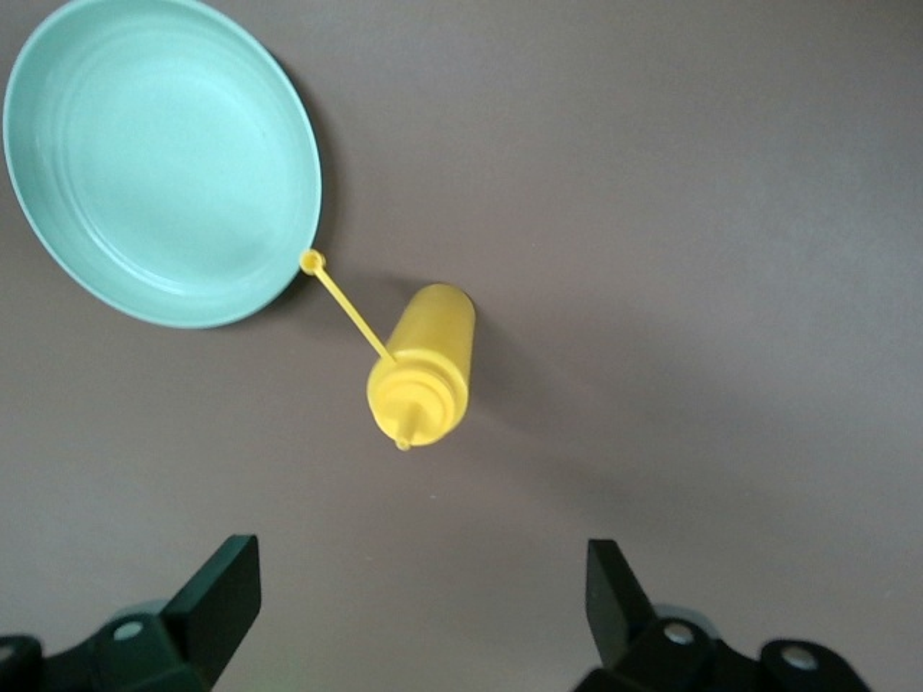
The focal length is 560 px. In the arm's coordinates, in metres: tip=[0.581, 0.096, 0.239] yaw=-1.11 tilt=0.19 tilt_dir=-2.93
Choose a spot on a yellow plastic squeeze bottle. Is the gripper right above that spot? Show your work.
Yellow plastic squeeze bottle: pixel (421, 374)
Going straight down, the gripper lands at: (448, 418)
Offset right in the image ≈ -0.012 m
Offset up in the image ≈ 0.021 m
Image right, in the arm's axes = (cos(yaw), sin(yaw)) = (cos(-1.11), sin(-1.11)) = (0.445, -0.896)
Image up, in the arm's axes = (-sin(yaw), cos(yaw)) = (0.896, 0.445)
Move = offset right * image right + offset up * image up = -0.012 * (0.445, -0.896) + 0.021 * (0.896, 0.445) = (0.013, 0.020) m
Goal = tip + move = (0.581, 0.096) + (0.013, 0.020) = (0.594, 0.116) m
Distance to move = sqrt(0.013^2 + 0.020^2) = 0.024 m
Lined up (within 0.02 m)? 0.024 >= 0.02, so no
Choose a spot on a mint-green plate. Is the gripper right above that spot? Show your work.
Mint-green plate: pixel (162, 147)
Going straight down, the gripper lands at: (448, 418)
Offset right in the image ≈ -0.194 m
Offset up in the image ≈ 0.125 m
Image right, in the arm's axes = (cos(yaw), sin(yaw)) = (cos(-1.11), sin(-1.11)) = (0.445, -0.896)
Image up, in the arm's axes = (-sin(yaw), cos(yaw)) = (0.896, 0.445)
Move = offset right * image right + offset up * image up = -0.194 * (0.445, -0.896) + 0.125 * (0.896, 0.445) = (0.026, 0.229) m
Goal = tip + move = (0.581, 0.096) + (0.026, 0.229) = (0.607, 0.325) m
Distance to move = sqrt(0.026^2 + 0.229^2) = 0.230 m
Lined up (within 0.02 m)? 0.230 >= 0.02, so no
